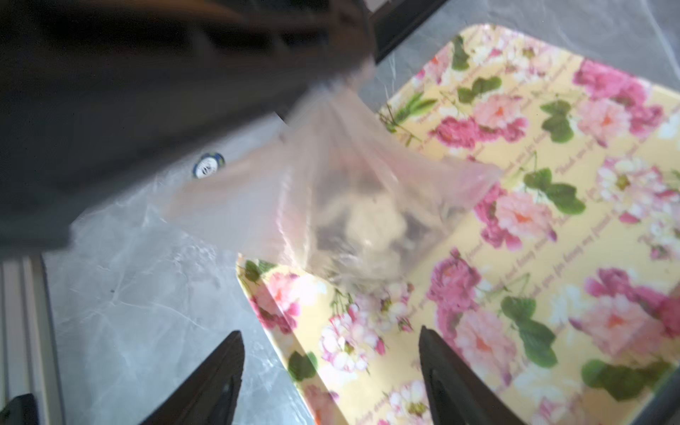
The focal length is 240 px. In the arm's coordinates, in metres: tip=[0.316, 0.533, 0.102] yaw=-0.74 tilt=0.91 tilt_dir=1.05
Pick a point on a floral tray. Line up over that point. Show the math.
Floral tray: at (544, 289)
Going straight down, the gripper lands at: (364, 334)
Offset right in the picture ~ 0.110 m
Offset up in the picture ~ 0.025 m
Picture right, in the arm's axes = (cos(yaw), sin(yaw)) = (cos(-0.74), sin(-0.74)) = (0.738, -0.674)
Picture up, in the arm's axes = (-sin(yaw), cos(yaw)) = (0.674, 0.738)
Move = offset right * picture right + offset up * picture up = 0.110 * (0.738, -0.674) + 0.025 * (0.674, 0.738) = (0.098, -0.056) m
Target = tip + move = (0.316, 0.533) + (0.098, -0.056) = (0.414, 0.477) m
Length of the move = sqrt(0.098**2 + (-0.056)**2) = 0.113 m
Already lined up (within 0.02 m)? 0.113 >= 0.02, so no
